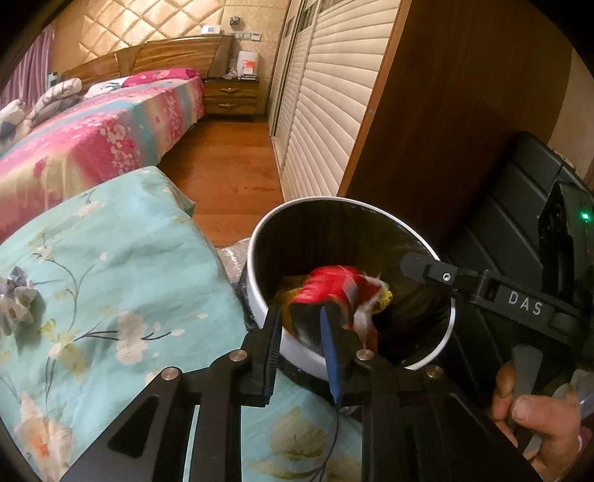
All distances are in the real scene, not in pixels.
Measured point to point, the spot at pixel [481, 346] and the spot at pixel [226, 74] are 222.3 centimeters apart.
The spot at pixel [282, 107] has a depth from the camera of 123.5 centimeters.
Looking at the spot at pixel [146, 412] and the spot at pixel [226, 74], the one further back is the spot at pixel [226, 74].
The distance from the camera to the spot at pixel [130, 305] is 14.4 centimeters.
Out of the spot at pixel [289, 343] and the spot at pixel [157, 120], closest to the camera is the spot at pixel [289, 343].
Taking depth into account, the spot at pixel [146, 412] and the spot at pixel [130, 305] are 13.0 centimeters apart.
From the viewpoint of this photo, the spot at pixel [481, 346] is 36.8 centimeters away.
